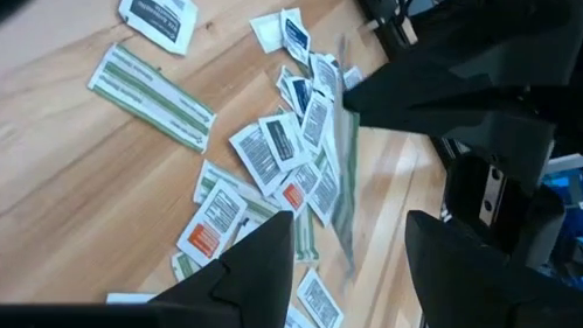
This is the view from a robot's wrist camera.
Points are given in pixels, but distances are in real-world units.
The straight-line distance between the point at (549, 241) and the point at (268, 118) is 23.7 cm.
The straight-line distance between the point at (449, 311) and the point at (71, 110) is 22.4 cm.
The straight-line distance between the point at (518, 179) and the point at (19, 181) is 23.3 cm.
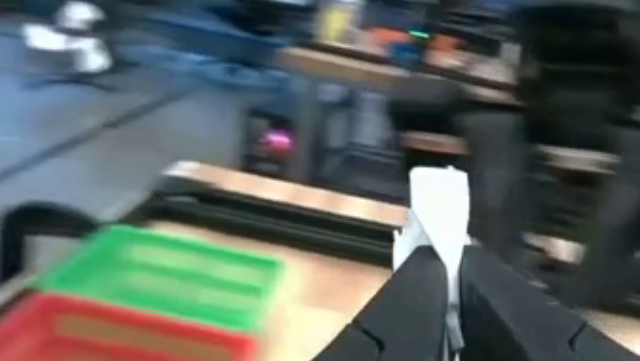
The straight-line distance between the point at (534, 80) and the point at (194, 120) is 366.5 cm.
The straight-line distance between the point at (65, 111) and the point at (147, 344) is 353.8 cm.
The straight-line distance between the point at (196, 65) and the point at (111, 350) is 435.3 cm.
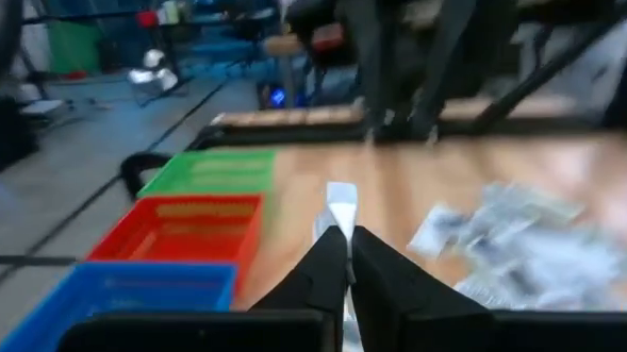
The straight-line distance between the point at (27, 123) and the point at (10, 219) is 121.1 cm.
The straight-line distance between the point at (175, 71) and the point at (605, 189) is 434.8 cm.
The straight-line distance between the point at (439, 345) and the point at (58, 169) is 328.7 cm.
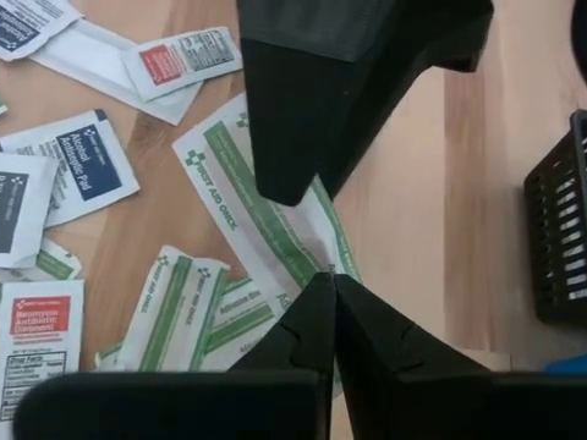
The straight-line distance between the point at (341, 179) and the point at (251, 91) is 4.0 cm.
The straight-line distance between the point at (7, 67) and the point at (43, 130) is 4.0 cm.
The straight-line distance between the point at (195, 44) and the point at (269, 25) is 15.8 cm.
